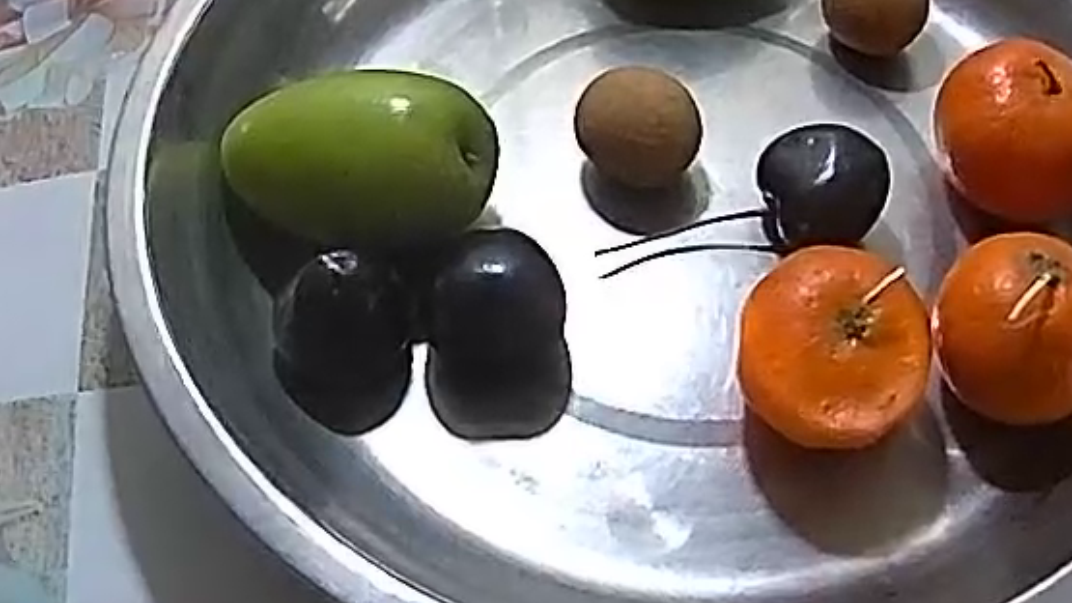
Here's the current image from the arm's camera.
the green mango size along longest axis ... 2 in
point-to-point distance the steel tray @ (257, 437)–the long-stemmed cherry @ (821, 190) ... 5 in
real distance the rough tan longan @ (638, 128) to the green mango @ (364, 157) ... 2 in
